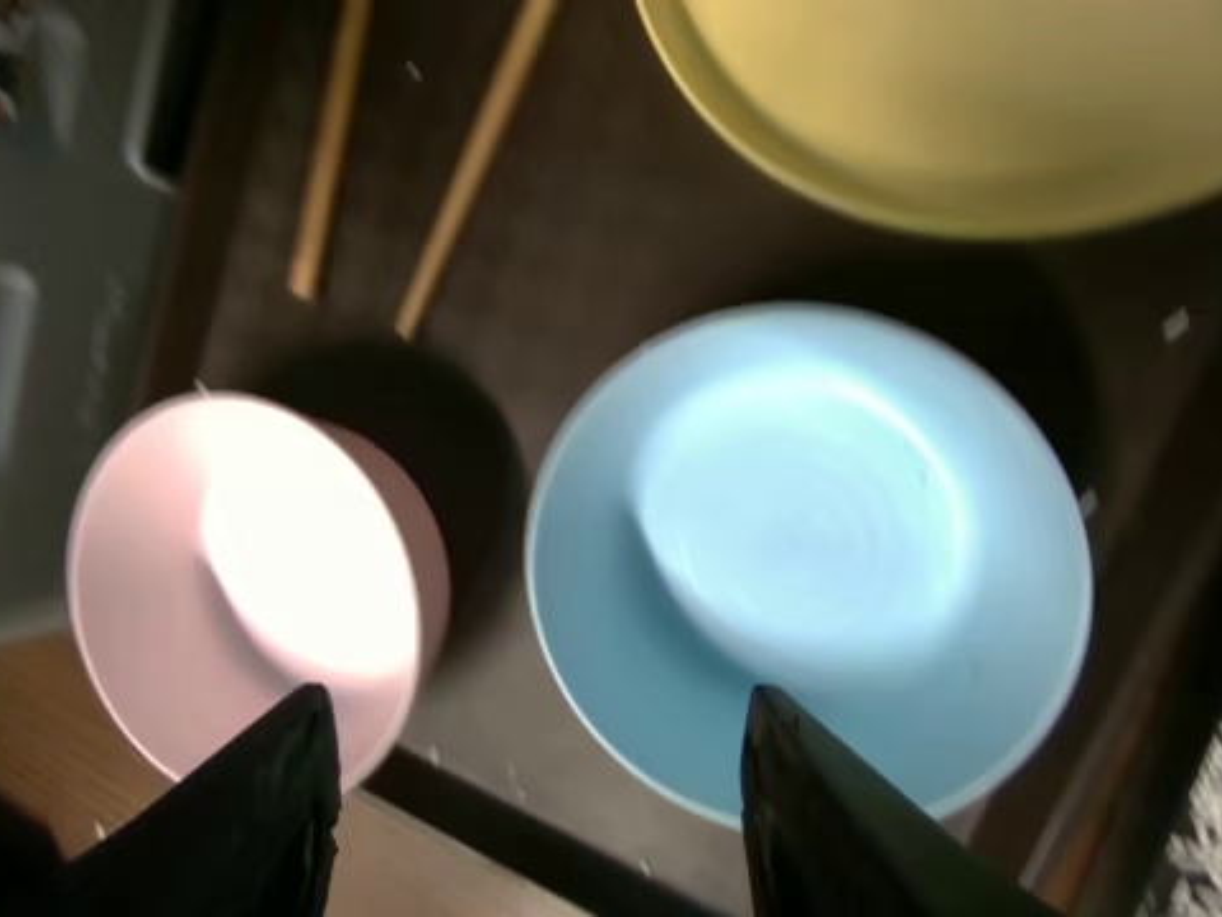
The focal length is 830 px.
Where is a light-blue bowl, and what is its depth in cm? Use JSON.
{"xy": [805, 531], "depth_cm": 22.5}
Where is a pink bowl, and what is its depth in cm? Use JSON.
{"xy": [258, 556], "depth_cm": 28.4}
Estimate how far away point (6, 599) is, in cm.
26.8
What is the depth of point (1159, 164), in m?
0.190
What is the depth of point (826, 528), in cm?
22.3
